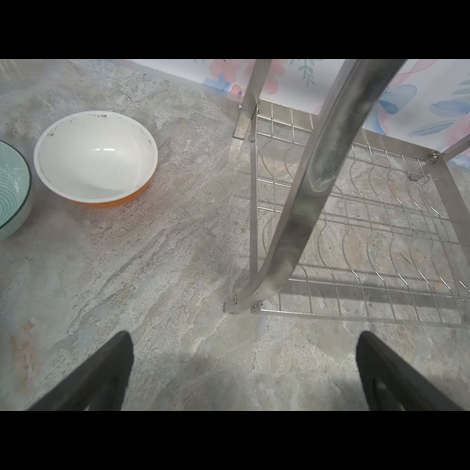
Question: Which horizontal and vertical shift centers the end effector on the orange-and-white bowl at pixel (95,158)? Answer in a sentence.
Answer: The sideways and vertical offset from the gripper's axis to the orange-and-white bowl at pixel (95,158) is 186 mm to the left and 10 mm up.

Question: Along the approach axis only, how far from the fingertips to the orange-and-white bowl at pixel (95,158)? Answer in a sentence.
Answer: Only counting the approach direction, the orange-and-white bowl at pixel (95,158) is forward of the fingertip plane by 228 mm.

